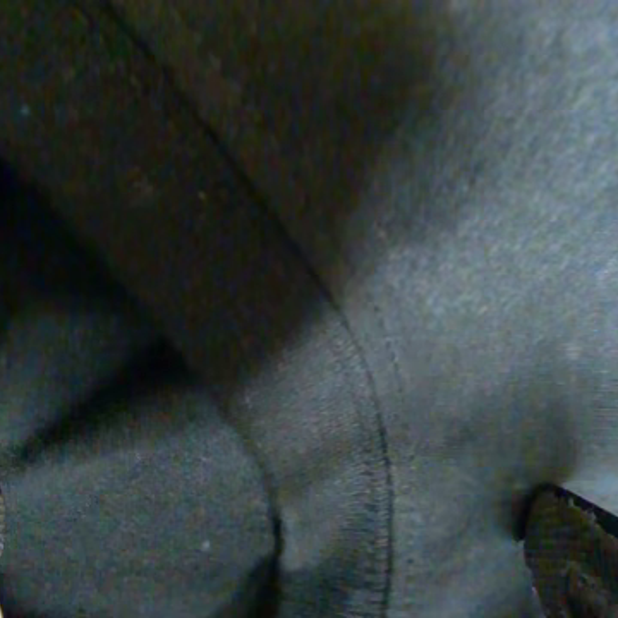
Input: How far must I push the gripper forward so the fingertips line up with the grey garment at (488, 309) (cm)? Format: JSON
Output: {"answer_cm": 0.5}
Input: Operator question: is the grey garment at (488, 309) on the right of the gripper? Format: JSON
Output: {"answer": true}
